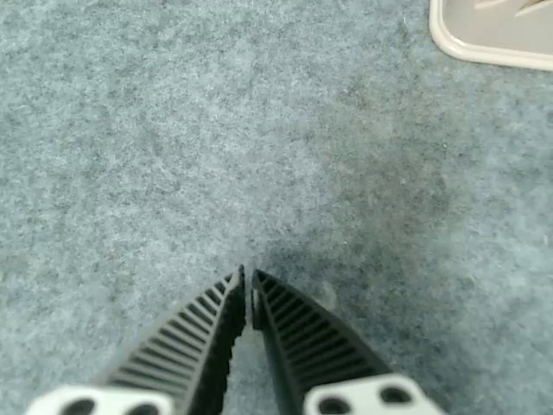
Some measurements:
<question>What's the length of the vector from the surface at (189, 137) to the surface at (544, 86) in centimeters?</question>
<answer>16.7 cm.</answer>
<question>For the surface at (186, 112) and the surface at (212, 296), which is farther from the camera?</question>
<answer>The surface at (186, 112).</answer>
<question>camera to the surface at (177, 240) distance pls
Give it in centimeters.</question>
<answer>16.0 cm.</answer>
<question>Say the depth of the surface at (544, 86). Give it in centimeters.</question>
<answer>18.3 cm.</answer>
